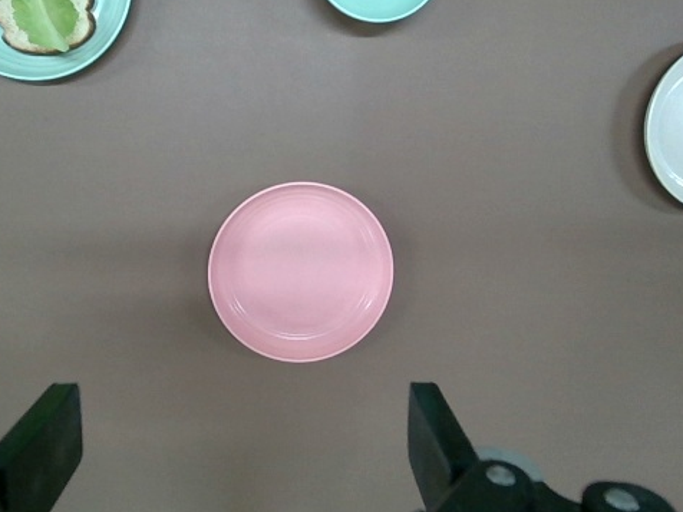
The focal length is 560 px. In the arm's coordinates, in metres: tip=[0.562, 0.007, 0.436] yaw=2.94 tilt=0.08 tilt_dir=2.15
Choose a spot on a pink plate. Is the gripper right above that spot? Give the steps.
Pink plate: at (300, 257)
Spot straight below the gripper: (249, 184)
Offset right in the image ≈ 0.054 m
Offset up in the image ≈ -0.082 m
Image right, in the arm's axes = (cos(yaw), sin(yaw)) = (cos(2.94), sin(2.94)) = (-0.980, 0.200)
Image up, in the arm's axes = (-sin(yaw), cos(yaw)) = (-0.200, -0.980)
Move = offset right × image right + offset up × image up = 0.054 × (-0.980, 0.200) + (-0.082) × (-0.200, -0.980) = (-0.037, 0.091) m
Target = tip + move = (0.562, 0.007) + (-0.037, 0.091) = (0.525, 0.098) m
Length of the move = √((-0.037)² + 0.091²) = 0.098 m
Lined up (within 0.02 m)? 0.098 ≥ 0.02, so no
